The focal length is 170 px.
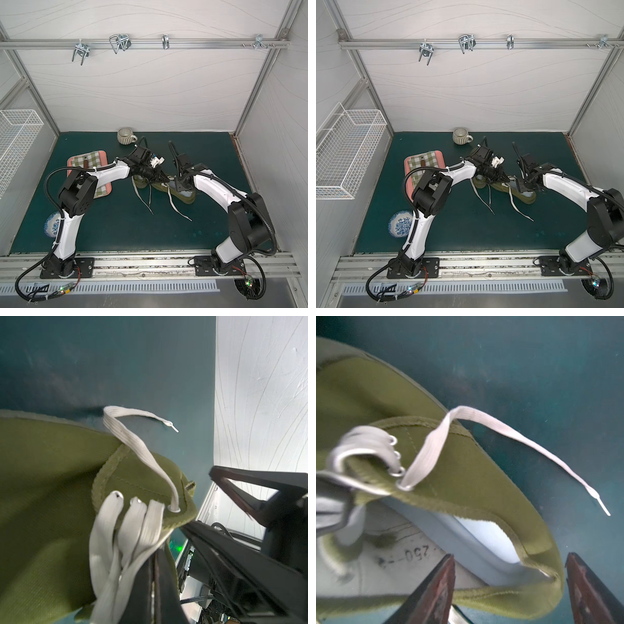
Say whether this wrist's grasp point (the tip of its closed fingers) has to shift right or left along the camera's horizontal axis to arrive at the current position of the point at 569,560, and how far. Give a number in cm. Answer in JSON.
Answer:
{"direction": "right", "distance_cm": 3.4}

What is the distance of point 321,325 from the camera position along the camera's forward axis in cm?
18.2

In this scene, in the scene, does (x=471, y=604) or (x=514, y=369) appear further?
(x=514, y=369)

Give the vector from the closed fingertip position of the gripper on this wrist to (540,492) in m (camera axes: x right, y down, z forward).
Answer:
(0.055, -0.027, 0.078)

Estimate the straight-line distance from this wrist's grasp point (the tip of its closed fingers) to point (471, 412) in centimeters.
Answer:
12.5

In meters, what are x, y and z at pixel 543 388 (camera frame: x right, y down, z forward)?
(0.076, -0.079, 0.165)

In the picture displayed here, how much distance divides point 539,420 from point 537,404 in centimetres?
1.5

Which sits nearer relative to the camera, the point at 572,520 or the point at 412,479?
the point at 412,479

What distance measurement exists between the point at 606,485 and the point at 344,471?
21.8 centimetres

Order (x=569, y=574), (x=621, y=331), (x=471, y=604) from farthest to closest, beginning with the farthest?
(x=621, y=331) → (x=471, y=604) → (x=569, y=574)

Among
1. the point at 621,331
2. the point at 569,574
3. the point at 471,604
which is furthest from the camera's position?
the point at 621,331

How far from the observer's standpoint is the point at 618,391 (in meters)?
0.16

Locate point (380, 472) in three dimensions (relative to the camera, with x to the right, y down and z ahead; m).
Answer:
(-0.040, 0.001, 0.090)

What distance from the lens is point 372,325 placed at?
0.583 ft

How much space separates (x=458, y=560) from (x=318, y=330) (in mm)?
226

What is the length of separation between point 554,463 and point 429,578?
146mm

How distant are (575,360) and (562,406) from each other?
1.82 inches

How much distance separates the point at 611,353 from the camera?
156mm

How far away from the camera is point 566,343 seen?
0.524 feet

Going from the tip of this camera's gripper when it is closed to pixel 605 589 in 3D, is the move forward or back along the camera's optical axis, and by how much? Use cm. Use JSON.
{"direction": "back", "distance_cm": 3.4}

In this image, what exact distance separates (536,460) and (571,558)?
103 millimetres

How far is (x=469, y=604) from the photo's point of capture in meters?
0.12

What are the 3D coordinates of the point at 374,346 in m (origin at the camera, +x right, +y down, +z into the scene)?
(-0.085, -0.106, 0.179)

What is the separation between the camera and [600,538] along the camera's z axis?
0.17 metres

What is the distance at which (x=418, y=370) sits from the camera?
17.6 centimetres

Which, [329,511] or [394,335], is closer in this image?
[329,511]

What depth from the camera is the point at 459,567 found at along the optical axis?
5.80 inches
